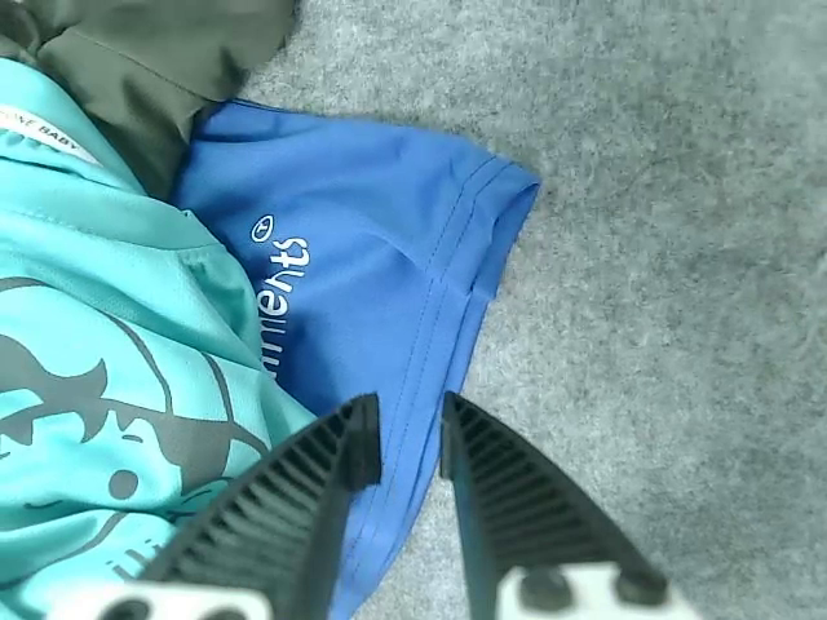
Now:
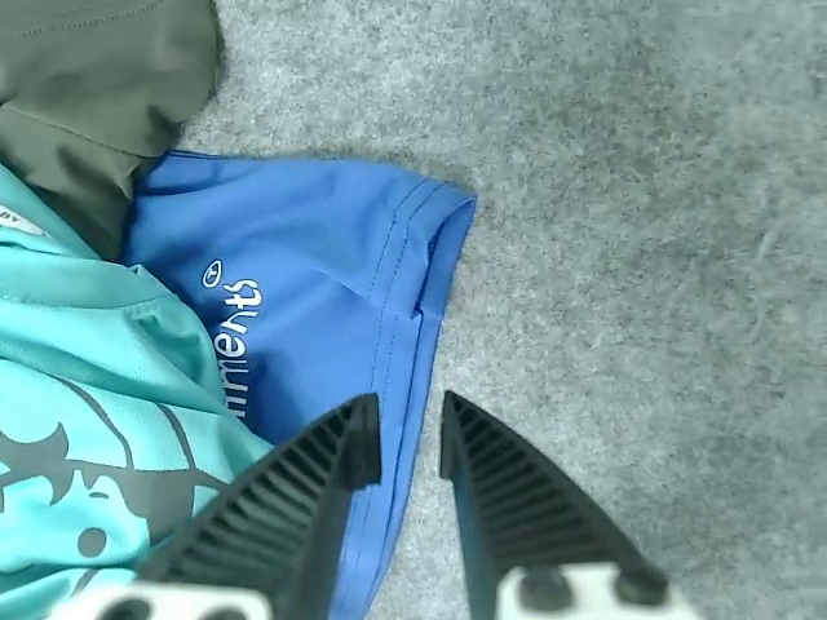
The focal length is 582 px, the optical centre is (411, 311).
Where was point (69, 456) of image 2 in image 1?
[105, 395]
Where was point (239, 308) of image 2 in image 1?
[285, 266]
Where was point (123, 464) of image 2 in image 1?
[162, 409]
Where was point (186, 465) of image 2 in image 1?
[225, 418]
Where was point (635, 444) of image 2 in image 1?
[667, 448]
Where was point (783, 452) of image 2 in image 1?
[814, 472]
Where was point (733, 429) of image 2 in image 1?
[768, 443]
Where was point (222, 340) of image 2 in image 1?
[265, 297]
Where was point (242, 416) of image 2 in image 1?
[275, 378]
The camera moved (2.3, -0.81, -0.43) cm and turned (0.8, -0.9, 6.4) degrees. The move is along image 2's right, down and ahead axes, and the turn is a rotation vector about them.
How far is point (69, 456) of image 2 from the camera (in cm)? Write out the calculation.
Match in image 1: (105, 395)
Lens distortion: small
Corrected for the turn = (105, 395) rotated by (-0.8, 0.9, -6.4) degrees = (127, 436)
Disparity in x = 127 − 69 = 58 px
Pixels from centre = 127 − 411 = -284 px
Depth = (focal length × move right − pixels from centre × move ahead) ÷ disparity = (582 × 2.3 − (-284) × (-0.43)) ÷ 58 = (1338.6 − 122.12) ÷ 58 = 1216.48 ÷ 58 = 21.0 cm
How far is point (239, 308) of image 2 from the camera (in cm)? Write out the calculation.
Match in image 1: (285, 266)
Lens distortion: small
Corrected for the turn = (285, 266) rotated by (-0.8, 0.9, -6.4) degrees = (291, 288)
Disparity in x = 291 − 239 = 52 px
Pixels from centre = 291 − 411 = -120 px
Depth = (focal length × move right − pixels from centre × move ahead) ÷ disparity = (582 × 2.3 − (-120) × (-0.43)) ÷ 52 = (1338.6 − 51.6) ÷ 52 = 1287 ÷ 52 = 24.8 cm
